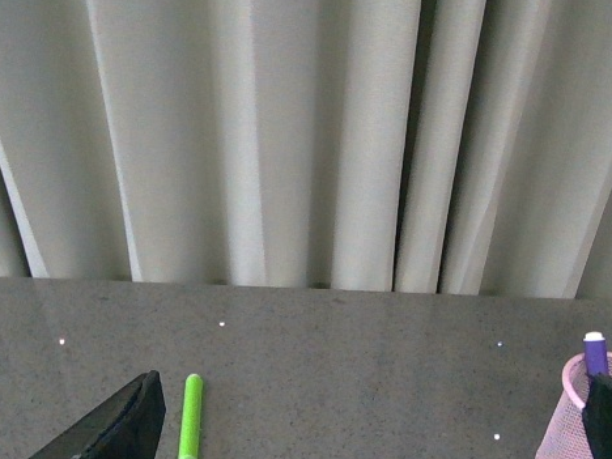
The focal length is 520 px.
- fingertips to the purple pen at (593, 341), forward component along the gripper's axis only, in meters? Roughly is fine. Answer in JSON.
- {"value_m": 0.24}
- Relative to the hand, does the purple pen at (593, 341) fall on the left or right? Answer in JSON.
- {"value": "right"}
